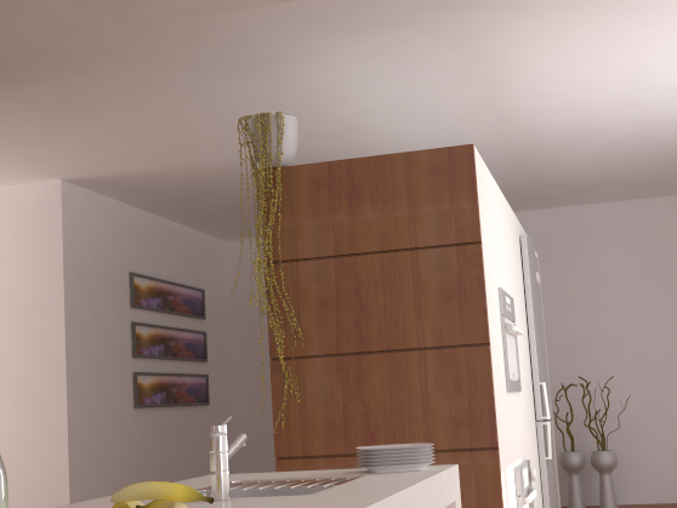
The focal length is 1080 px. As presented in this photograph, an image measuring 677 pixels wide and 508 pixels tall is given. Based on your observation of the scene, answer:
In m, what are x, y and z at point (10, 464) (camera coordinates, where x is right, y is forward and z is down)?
(-2.01, 6.53, 1.29)

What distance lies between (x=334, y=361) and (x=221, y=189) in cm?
319

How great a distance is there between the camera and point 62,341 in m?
6.54

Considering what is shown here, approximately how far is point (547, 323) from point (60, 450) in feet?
13.6

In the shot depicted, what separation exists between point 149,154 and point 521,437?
2.66 meters

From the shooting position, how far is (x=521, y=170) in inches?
288

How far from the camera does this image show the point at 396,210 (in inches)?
171

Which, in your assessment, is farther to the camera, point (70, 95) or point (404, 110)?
point (404, 110)

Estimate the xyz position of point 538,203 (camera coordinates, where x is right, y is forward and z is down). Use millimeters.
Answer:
(1586, 8612, -406)

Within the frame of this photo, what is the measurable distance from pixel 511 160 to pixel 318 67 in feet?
8.22

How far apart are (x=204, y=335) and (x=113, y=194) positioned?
1925 millimetres

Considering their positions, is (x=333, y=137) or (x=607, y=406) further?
(x=607, y=406)

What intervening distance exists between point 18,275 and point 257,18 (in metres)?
3.20

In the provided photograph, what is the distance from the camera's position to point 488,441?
415 cm

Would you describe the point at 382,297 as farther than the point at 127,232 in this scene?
No

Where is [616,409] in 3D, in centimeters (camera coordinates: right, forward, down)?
(220, 858, 123)

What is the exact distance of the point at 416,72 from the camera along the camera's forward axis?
4.98 m

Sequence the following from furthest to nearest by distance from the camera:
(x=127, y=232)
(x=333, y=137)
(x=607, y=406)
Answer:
1. (x=607, y=406)
2. (x=127, y=232)
3. (x=333, y=137)

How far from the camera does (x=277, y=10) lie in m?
4.08

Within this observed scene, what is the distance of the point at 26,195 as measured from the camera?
265 inches

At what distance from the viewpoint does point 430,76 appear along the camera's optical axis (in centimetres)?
506

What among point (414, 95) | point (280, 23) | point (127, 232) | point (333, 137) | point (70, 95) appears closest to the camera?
point (280, 23)

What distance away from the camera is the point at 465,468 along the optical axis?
416 centimetres
